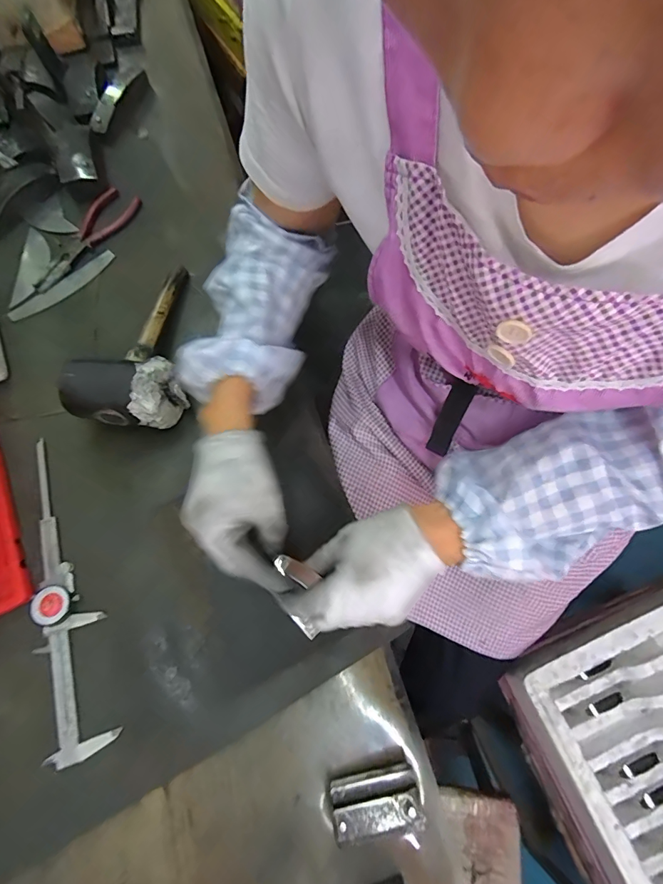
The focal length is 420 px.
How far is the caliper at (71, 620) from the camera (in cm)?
43.0
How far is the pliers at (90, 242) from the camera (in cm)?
60.2
